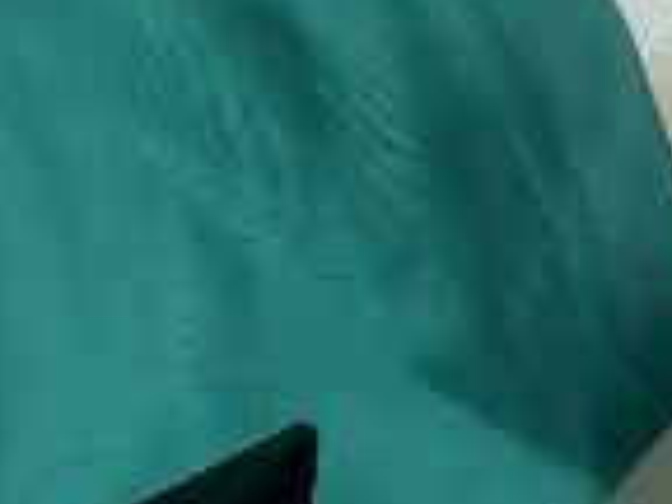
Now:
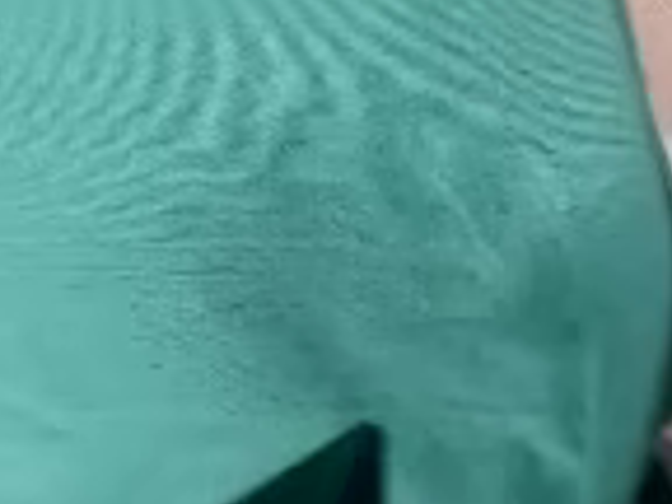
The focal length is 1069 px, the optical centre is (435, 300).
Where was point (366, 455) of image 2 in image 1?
on the gripper
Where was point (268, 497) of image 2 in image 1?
on the gripper
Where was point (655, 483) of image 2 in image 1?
on the gripper
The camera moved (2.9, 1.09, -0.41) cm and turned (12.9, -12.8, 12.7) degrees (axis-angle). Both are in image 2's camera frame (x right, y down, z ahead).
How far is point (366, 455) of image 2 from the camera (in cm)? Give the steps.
Same point in image 1: it moves with the camera, so can't triangulate
Depth ≈ 15.1 cm
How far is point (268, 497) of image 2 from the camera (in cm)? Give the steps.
Same point in image 1: it moves with the camera, so can't triangulate
Depth ≈ 13.3 cm
